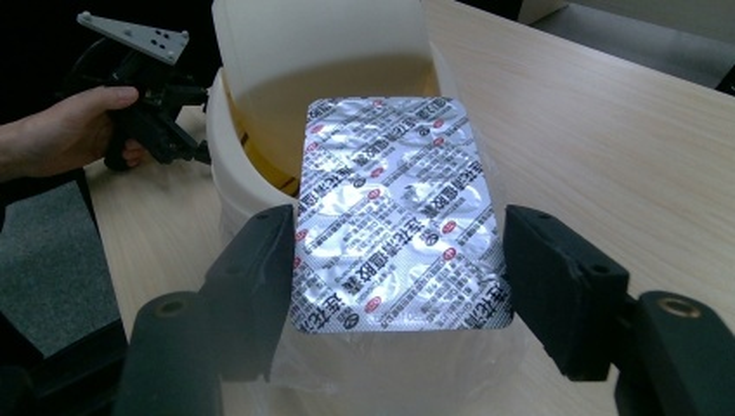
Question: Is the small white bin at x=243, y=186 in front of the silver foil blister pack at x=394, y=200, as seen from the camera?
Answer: No.

